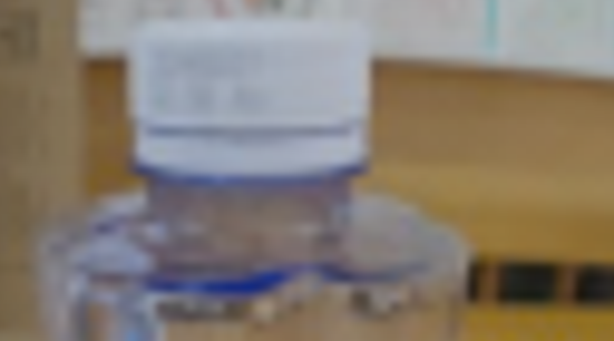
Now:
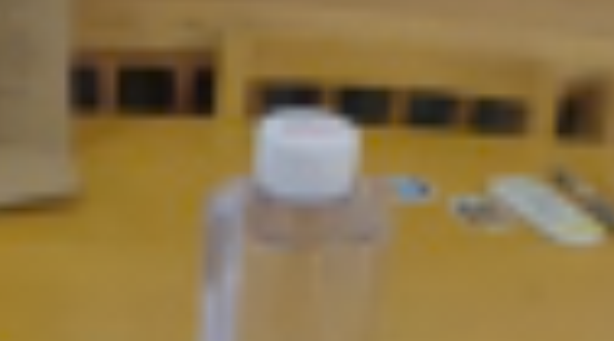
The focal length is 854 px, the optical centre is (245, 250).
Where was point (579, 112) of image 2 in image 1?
out of view
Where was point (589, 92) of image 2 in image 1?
out of view
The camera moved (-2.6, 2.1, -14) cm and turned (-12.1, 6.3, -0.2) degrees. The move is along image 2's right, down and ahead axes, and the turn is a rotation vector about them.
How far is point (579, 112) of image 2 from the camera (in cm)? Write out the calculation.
In image 1: out of view, so can't triangulate
Estimated depth ≈ 87.8 cm
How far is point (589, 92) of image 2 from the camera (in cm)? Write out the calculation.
In image 1: out of view, so can't triangulate
Estimated depth ≈ 87.0 cm
